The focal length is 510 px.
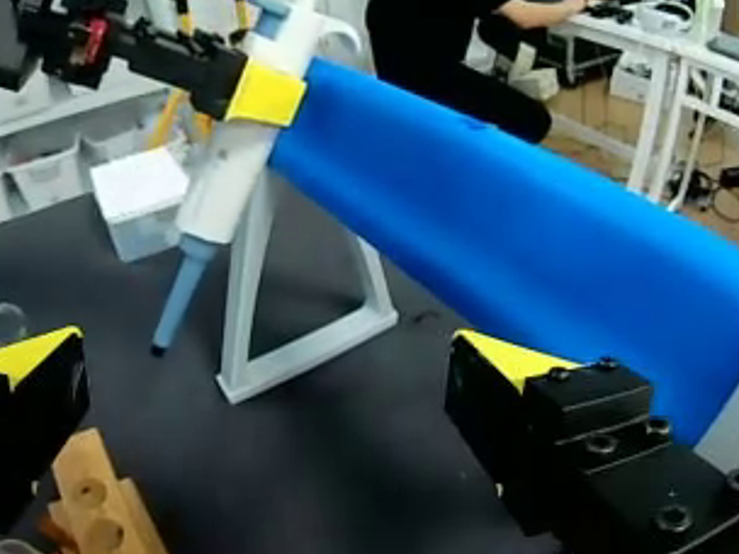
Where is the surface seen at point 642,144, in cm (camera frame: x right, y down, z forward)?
(94.0, -37.9, 151.9)

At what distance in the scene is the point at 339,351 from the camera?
0.442 metres

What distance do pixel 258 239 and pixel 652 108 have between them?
61.08 inches

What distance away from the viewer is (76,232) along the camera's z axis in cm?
56.6

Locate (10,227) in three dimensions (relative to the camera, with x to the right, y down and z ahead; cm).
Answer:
(-47.7, -4.5, 56.8)

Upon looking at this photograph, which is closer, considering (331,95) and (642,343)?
(642,343)

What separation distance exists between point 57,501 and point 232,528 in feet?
0.413

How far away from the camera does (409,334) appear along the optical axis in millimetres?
461

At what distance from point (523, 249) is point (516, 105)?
5.022 ft

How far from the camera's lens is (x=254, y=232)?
32.1 cm

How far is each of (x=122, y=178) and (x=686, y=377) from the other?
0.577 metres

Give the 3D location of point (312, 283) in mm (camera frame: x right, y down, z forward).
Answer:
(-56, 6, 511)

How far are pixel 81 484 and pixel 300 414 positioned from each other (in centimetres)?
18.3

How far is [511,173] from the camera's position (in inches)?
6.51

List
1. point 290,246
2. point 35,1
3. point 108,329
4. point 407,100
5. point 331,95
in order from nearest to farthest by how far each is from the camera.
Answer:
point 35,1 < point 407,100 < point 331,95 < point 108,329 < point 290,246

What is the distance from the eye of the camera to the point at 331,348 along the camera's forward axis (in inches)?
17.12

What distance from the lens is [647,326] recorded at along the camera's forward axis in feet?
0.449

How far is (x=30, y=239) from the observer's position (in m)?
0.550

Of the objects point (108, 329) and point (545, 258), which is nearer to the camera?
point (545, 258)

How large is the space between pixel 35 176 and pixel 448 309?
177.3cm

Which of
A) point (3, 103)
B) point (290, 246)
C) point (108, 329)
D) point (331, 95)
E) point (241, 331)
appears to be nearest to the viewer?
point (331, 95)

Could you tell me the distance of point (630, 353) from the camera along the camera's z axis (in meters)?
0.142
